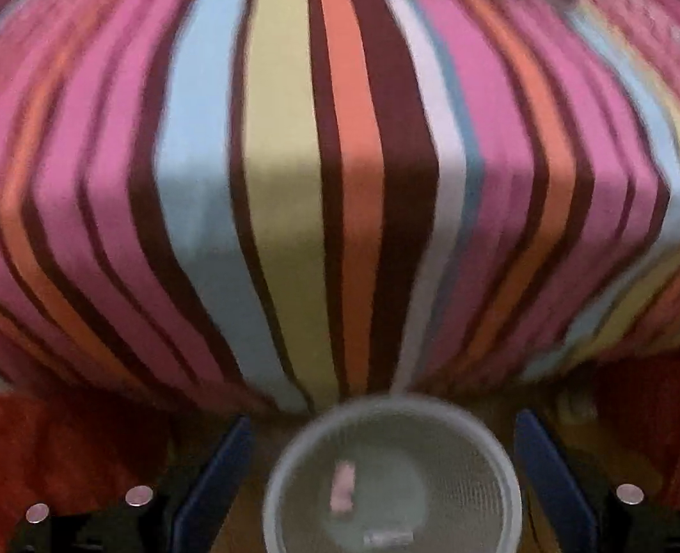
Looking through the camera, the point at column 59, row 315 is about 192 mm away.
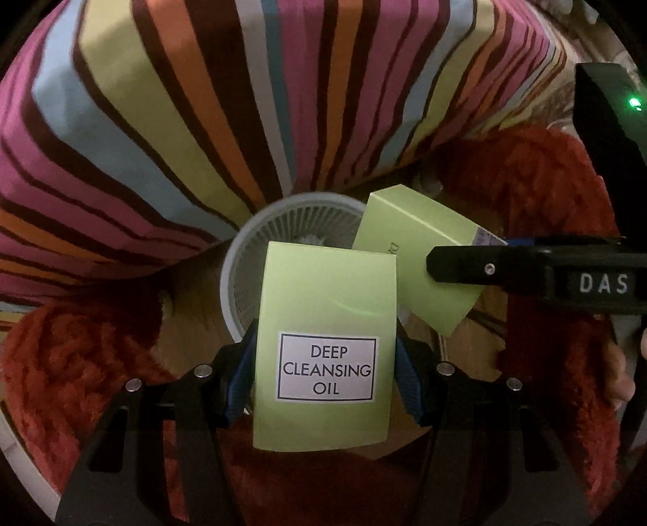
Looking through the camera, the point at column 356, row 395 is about 84 mm away.
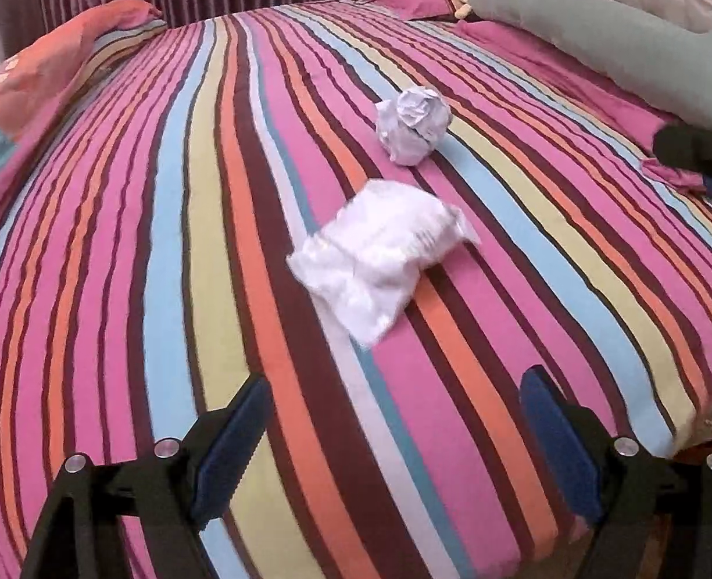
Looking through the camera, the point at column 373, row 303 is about 204 mm away.
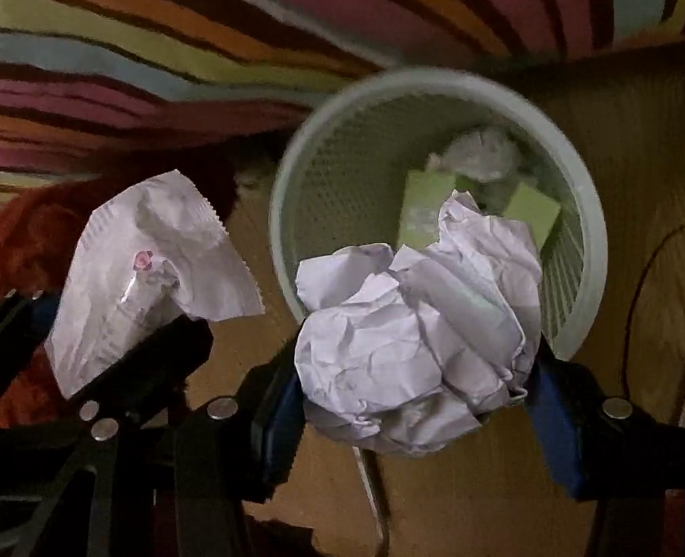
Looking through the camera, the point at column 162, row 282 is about 135 mm away.
